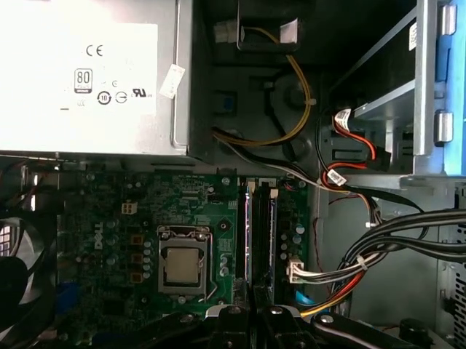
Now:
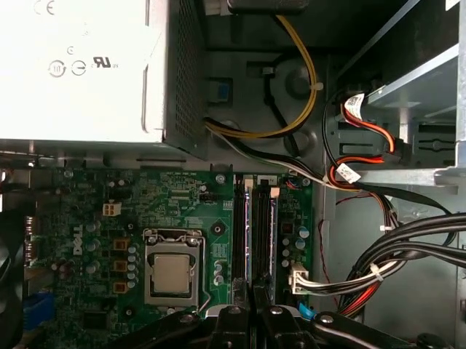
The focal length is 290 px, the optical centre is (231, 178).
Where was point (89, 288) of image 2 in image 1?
[109, 278]
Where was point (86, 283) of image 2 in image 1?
[106, 274]
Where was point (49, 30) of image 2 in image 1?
[98, 67]
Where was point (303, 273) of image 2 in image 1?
[299, 264]
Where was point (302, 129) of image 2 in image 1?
[298, 137]
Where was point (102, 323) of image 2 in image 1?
[120, 309]
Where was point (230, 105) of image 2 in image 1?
[234, 115]
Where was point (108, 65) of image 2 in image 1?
[144, 95]
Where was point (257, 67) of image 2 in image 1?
[258, 81]
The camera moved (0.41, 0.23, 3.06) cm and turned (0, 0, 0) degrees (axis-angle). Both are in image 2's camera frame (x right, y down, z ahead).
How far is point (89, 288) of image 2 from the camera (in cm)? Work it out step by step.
Match in image 1: (109, 278)
Lens distortion: small
With the camera's turn undone = (109, 278) rotated by (0, 0, 0) degrees = (109, 278)
Parallax in x = 109 - 89 = 20 px
Pixels from centre = 109 - 231 = -122 px
Depth = (focal length × move right - pixels from centre × move ahead) / parallax = (290 × 0.41 - (-122) × 3.06) / 20 = (118.9 - (-373.32)) / 20 = 492.22 / 20 = 24.6 cm
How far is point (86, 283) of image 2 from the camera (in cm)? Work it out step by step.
Match in image 1: (106, 274)
Lens distortion: small
With the camera's turn undone = (106, 274) rotated by (0, 0, 0) degrees = (106, 274)
Parallax in x = 106 - 86 = 20 px
Pixels from centre = 106 - 231 = -125 px
Depth = (focal length × move right - pixels from centre × move ahead) / parallax = (290 × 0.41 - (-125) × 3.06) / 20 = (118.9 - (-382.5)) / 20 = 501.4 / 20 = 25.1 cm
